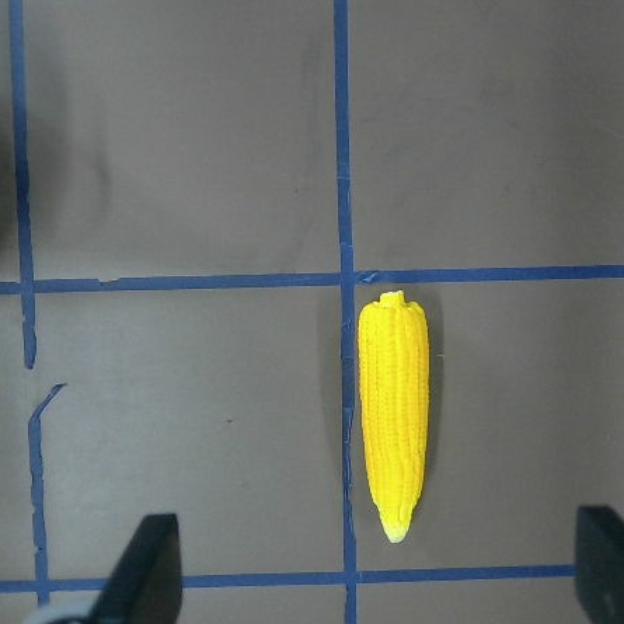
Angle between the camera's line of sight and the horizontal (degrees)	84
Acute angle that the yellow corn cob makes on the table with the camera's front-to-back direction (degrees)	2
